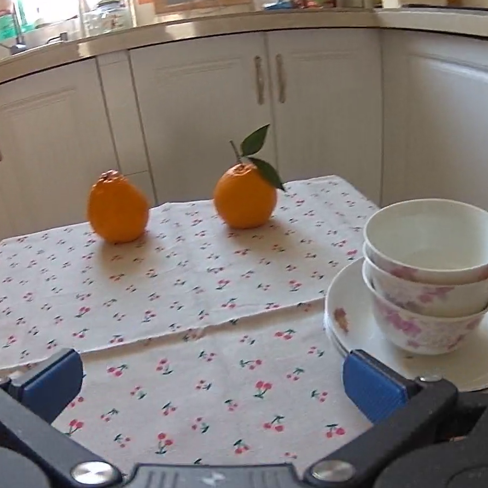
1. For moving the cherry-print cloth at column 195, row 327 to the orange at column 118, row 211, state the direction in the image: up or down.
Up.
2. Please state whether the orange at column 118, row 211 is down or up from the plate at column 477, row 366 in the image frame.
Up.
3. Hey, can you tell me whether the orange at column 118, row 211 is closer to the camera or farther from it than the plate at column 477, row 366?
Farther.
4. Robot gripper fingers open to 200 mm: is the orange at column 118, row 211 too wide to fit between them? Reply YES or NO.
NO.
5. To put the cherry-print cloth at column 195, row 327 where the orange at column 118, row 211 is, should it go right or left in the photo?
Left.
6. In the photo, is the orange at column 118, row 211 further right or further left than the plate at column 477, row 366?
Left.
